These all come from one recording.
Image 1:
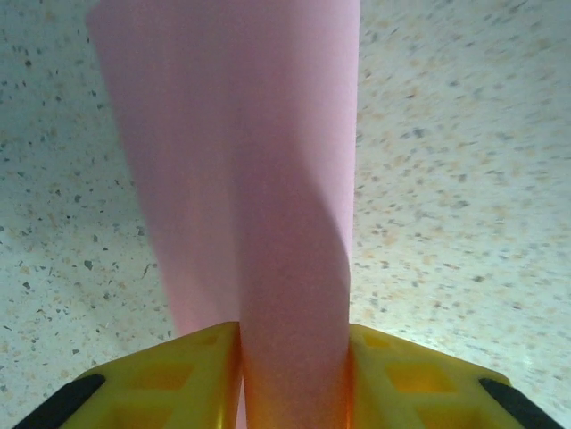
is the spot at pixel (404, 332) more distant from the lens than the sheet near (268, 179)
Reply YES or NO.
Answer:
YES
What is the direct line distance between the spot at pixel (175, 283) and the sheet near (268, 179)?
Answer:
97 mm
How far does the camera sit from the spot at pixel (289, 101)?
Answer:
74 mm
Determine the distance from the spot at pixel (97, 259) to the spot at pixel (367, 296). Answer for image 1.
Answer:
121 mm
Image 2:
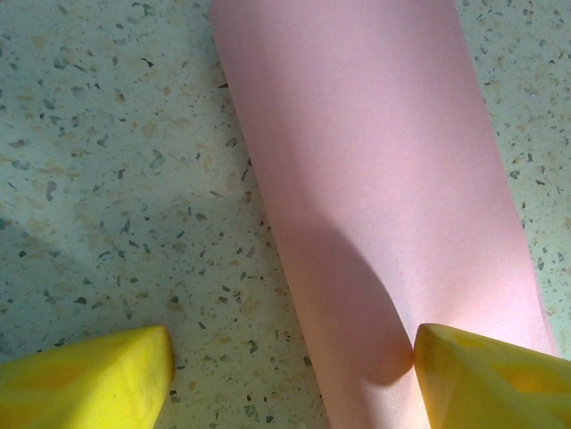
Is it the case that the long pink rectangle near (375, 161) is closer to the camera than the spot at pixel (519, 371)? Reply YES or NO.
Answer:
NO
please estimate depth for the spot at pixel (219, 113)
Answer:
100 mm
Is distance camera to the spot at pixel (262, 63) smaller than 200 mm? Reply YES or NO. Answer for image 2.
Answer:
YES
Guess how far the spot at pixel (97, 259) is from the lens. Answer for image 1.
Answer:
150 mm
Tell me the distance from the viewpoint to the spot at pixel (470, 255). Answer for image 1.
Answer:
161 mm
